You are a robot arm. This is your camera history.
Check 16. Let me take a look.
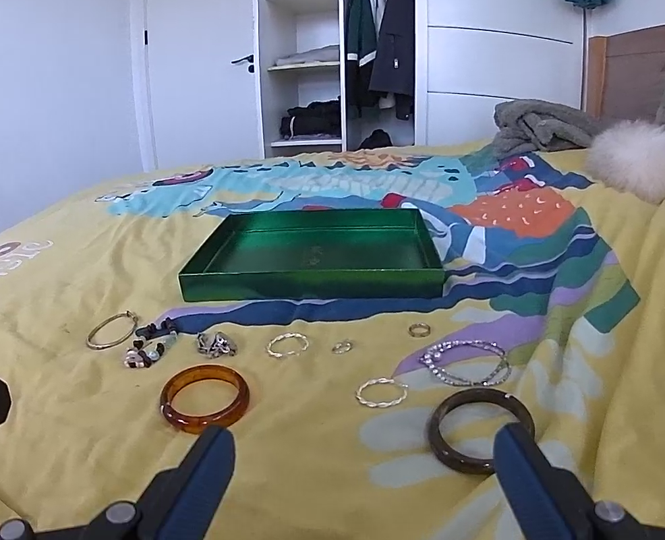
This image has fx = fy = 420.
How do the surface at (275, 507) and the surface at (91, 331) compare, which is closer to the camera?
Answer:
The nearer one is the surface at (275, 507).
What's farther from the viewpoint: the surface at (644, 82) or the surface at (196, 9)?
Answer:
My answer is the surface at (196, 9).
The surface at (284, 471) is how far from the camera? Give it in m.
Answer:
0.246 metres.
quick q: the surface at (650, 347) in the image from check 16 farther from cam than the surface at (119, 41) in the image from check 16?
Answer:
no
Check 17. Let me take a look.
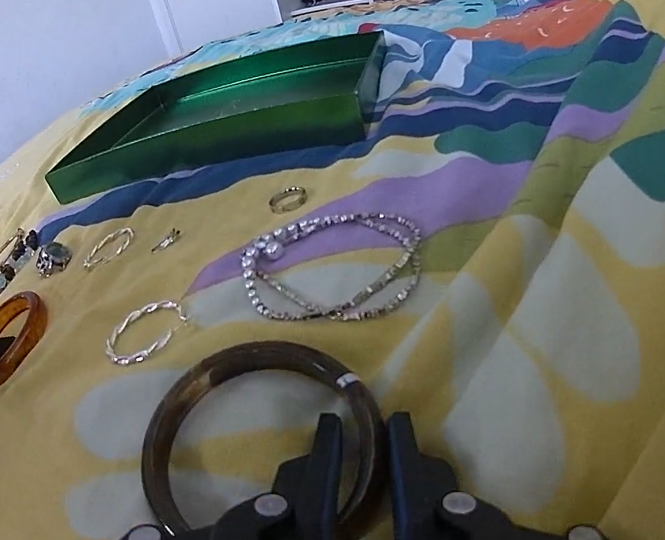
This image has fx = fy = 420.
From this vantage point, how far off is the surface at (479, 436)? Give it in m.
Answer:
It's roughly 0.088 metres from the lens.
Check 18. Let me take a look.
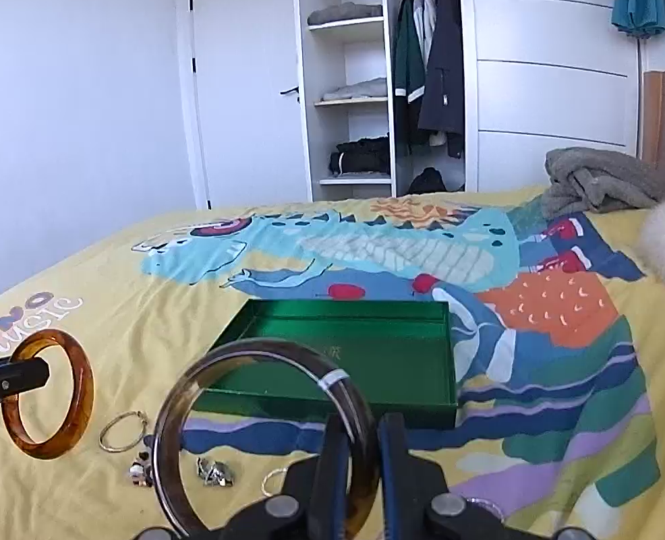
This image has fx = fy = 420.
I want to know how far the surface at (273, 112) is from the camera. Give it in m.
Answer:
Roughly 2.429 metres from the viewpoint.
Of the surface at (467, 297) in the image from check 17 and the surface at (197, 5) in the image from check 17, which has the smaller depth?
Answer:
The surface at (467, 297) in the image from check 17 is nearer.
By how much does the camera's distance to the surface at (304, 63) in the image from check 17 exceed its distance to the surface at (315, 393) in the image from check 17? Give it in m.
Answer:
It's 0.310 metres farther away.
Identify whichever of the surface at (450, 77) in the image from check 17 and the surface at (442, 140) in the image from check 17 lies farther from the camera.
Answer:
The surface at (450, 77) in the image from check 17 is further away.
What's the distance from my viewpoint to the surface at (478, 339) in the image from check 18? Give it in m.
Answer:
About 0.507 metres from the camera.
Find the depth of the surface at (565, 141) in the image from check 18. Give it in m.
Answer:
Roughly 1.426 metres.
